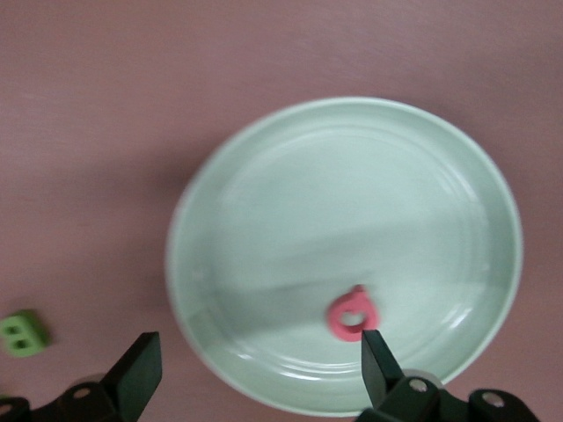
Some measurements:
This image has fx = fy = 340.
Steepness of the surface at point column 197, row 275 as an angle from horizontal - 49°
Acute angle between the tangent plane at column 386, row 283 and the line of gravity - 89°
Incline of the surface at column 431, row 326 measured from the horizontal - 23°
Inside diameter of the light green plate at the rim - 188 millimeters
